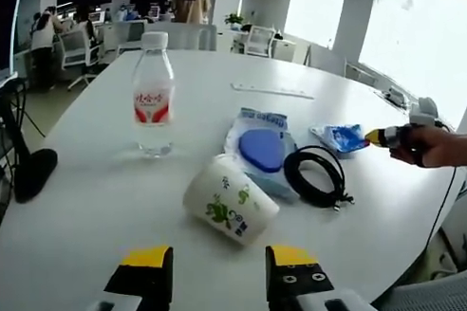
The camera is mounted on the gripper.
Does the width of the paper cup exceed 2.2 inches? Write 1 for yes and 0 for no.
1

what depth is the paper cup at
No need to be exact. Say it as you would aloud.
Seven inches

